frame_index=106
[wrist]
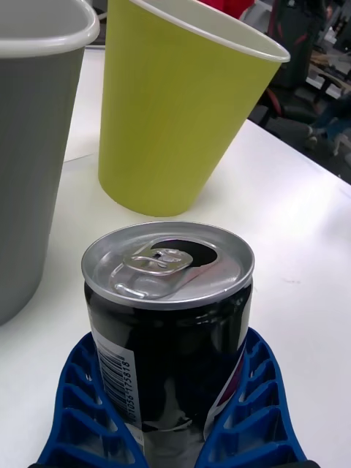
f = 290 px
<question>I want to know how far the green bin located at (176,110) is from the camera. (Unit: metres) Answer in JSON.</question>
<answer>{"result_m": 0.283}</answer>
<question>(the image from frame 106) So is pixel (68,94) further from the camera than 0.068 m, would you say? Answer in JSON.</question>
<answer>{"result": true}</answer>
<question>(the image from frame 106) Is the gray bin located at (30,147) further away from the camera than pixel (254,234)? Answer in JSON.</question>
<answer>{"result": false}</answer>
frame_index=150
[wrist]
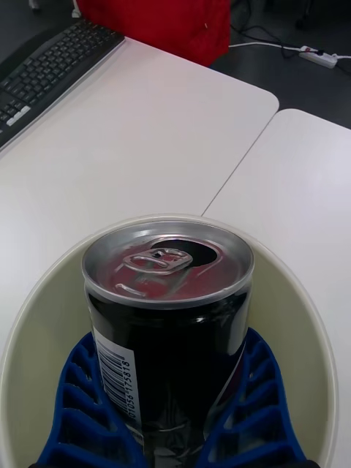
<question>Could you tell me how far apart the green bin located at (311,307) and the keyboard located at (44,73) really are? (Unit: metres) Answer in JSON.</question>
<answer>{"result_m": 0.691}</answer>
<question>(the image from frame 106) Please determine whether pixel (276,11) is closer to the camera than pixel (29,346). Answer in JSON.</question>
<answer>{"result": false}</answer>
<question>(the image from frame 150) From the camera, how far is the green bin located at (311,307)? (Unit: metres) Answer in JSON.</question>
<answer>{"result_m": 0.183}</answer>
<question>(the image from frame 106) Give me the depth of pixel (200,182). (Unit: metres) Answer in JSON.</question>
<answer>{"result_m": 0.386}</answer>
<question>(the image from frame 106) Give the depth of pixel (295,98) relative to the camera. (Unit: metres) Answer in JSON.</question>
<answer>{"result_m": 2.437}</answer>
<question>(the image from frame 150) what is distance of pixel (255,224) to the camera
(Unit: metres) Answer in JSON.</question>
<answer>{"result_m": 0.458}</answer>
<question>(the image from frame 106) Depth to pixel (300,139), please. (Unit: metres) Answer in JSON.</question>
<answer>{"result_m": 3.182}</answer>
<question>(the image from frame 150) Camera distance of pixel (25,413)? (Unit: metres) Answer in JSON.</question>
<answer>{"result_m": 0.189}</answer>
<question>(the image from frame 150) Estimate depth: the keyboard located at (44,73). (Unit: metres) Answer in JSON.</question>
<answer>{"result_m": 0.613}</answer>
